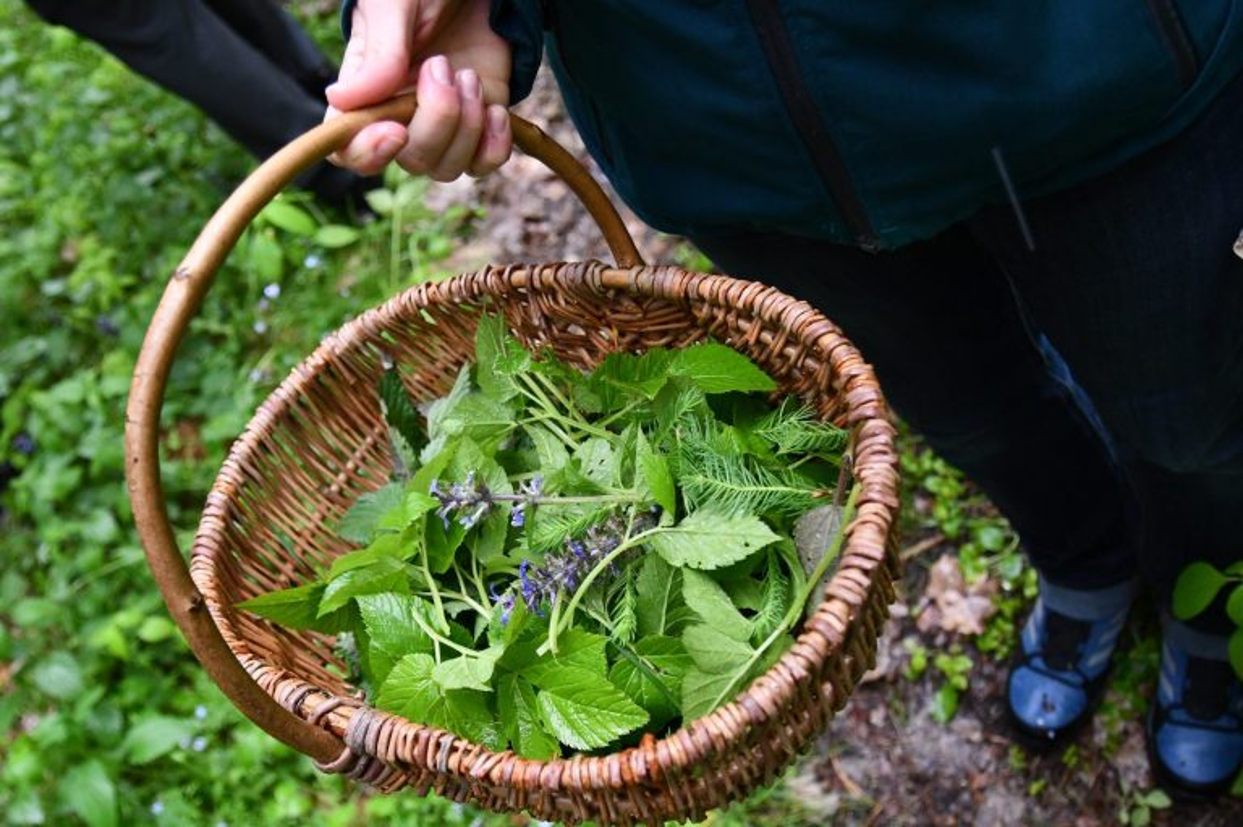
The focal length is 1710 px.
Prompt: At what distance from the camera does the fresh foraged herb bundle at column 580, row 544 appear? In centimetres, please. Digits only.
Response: 95.4

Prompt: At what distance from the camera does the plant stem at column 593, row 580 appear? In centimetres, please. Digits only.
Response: 96.3

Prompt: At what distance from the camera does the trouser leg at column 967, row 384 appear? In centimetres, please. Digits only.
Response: 114.8

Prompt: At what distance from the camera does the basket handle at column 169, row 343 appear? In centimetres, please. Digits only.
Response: 86.3

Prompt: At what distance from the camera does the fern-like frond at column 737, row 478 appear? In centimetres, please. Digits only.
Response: 94.4

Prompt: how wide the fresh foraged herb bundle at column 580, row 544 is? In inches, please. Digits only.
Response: 9.9

